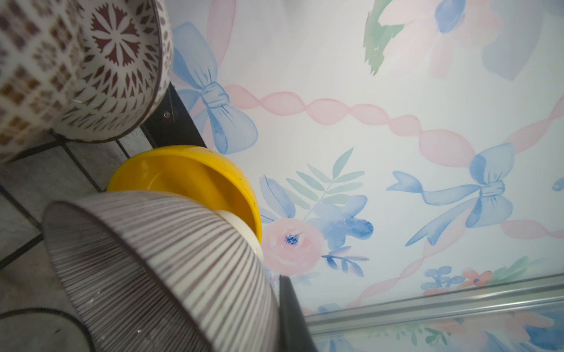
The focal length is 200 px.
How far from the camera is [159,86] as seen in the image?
104mm

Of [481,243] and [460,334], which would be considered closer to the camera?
[481,243]

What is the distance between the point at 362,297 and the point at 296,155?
1.195 feet

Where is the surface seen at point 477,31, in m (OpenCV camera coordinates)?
(0.213, -0.136, 0.199)

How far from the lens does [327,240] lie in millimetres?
352

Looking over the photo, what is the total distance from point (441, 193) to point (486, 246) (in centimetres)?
15.6

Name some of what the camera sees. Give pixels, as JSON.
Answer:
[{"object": "ribbed bowl", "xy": [159, 262]}, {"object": "yellow bowl", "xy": [189, 174]}]

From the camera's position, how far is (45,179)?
0.12 metres

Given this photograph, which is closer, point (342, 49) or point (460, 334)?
point (342, 49)

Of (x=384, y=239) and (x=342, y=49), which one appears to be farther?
(x=384, y=239)

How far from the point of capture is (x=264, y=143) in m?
0.27

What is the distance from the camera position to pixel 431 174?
280 millimetres

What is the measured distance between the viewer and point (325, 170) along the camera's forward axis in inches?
11.16

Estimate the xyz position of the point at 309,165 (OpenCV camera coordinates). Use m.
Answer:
(0.060, -0.015, 0.279)

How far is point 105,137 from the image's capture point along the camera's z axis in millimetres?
116

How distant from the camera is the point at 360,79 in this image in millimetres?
224

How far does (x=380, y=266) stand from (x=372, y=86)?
0.32 meters

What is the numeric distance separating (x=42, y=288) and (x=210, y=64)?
217 mm
